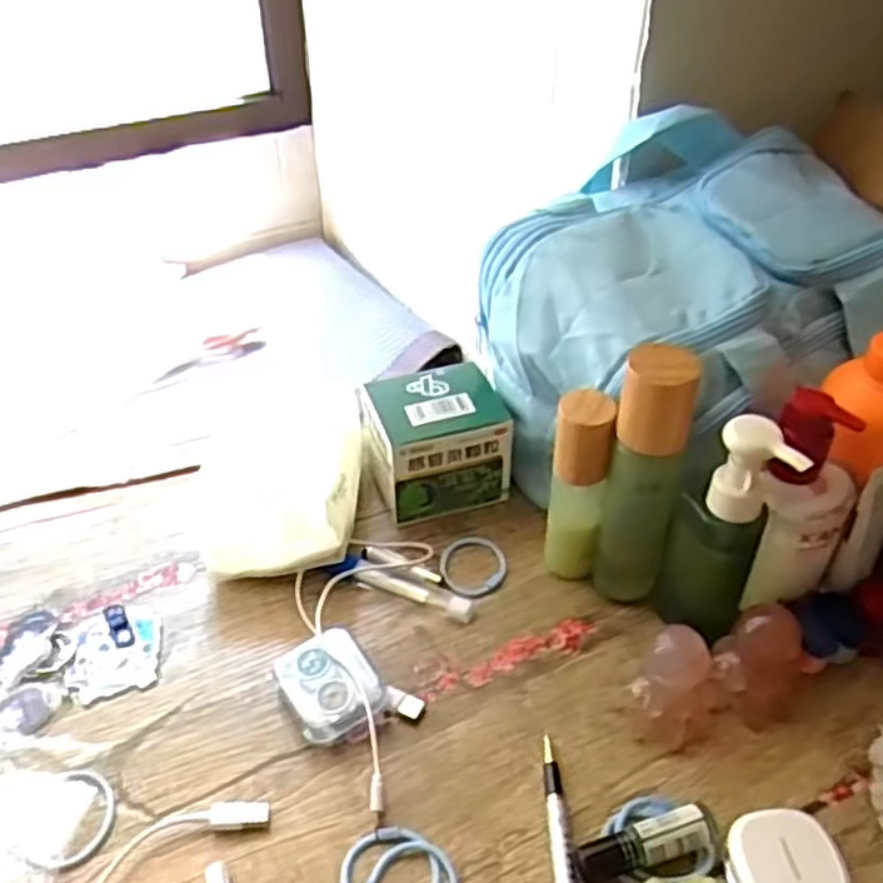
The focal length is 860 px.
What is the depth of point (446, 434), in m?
0.577
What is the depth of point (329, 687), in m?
0.480
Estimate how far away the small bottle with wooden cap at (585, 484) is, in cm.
53.5
